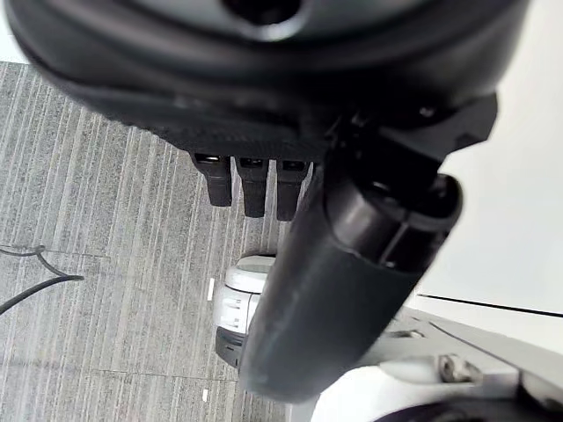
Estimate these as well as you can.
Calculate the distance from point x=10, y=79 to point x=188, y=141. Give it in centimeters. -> 91.6
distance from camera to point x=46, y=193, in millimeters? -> 611
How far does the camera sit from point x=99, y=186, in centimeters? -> 62.4
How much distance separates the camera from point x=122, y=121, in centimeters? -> 6.0
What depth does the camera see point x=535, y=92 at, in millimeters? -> 311
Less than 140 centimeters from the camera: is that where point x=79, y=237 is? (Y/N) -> Y.
